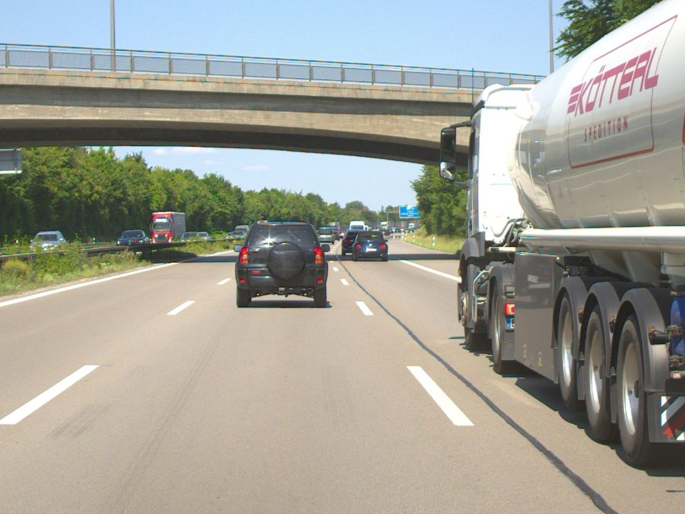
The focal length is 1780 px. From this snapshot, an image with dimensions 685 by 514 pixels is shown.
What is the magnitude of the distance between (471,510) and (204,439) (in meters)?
3.45

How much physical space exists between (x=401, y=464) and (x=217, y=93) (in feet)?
225

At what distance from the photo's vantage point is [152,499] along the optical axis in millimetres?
10108

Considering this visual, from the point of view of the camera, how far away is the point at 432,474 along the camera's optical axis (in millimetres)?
11273

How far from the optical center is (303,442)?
42.1 feet

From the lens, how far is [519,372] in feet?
58.1

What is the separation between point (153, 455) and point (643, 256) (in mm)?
3572

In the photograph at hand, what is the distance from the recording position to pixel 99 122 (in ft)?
256

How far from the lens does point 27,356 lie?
21.0 m

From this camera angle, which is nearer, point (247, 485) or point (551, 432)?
point (247, 485)

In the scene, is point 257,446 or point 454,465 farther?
point 257,446

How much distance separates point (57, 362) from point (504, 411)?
21.9ft

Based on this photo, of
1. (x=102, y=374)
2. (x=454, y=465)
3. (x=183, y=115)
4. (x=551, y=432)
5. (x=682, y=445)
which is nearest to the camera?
(x=682, y=445)

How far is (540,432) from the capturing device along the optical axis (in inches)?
536

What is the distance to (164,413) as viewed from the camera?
14788mm

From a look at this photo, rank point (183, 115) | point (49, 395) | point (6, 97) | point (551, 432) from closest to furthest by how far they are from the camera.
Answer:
point (551, 432)
point (49, 395)
point (6, 97)
point (183, 115)

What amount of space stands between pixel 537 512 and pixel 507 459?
2.24m

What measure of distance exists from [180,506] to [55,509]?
2.24 feet

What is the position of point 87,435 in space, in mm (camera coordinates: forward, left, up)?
(13137, 1884, -1305)

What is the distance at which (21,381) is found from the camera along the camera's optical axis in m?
17.9

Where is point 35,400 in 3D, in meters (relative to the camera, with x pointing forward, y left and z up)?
(15.77, 2.72, -1.27)

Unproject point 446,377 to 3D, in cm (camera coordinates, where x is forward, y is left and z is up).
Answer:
(1855, -108, -125)
